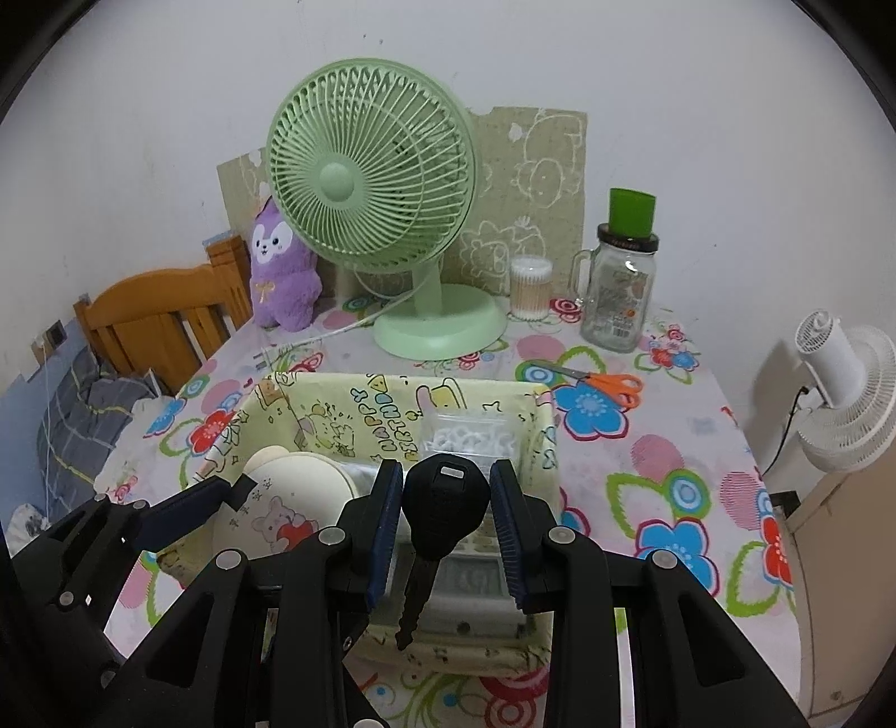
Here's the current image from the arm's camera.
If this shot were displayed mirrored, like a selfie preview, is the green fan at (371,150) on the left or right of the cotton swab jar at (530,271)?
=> Right.
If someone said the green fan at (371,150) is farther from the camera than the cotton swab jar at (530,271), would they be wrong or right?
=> Wrong.
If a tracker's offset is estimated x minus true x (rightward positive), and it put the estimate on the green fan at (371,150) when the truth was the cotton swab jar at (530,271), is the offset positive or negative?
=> Negative.
